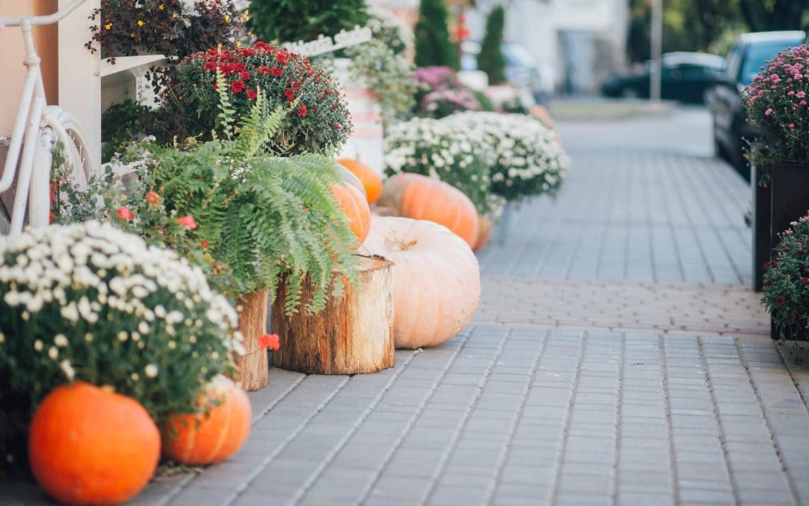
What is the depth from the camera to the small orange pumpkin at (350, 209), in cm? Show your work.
Edge pixels: (332, 183), (363, 242)
Actual size across the view ≈ 35.9 cm
Apparent size = √((363 - 332)² + (242 - 183)²) = 67 px
Focal length ≈ 1100 px
Distance = focal length · actual size / apparent size = 1100 · 35.9 / 67 = 589.4 cm
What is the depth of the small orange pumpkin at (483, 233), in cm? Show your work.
Edge pixels: (484, 215), (478, 250)
Actual size across the view ≈ 31.1 cm
Apparent size = √((484 - 478)² + (250 - 215)²) = 36 px
Distance = focal length · actual size / apparent size = 1100 · 31.1 / 36 = 950.3 cm
